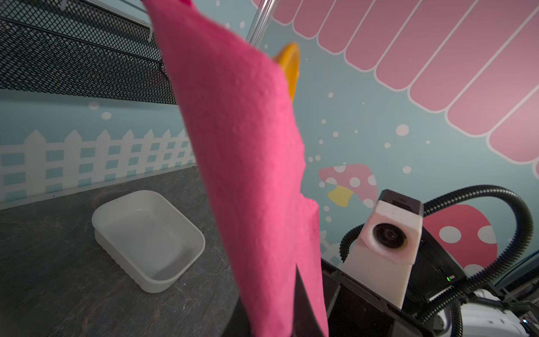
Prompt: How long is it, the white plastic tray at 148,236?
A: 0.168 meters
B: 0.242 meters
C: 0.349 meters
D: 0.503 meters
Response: B

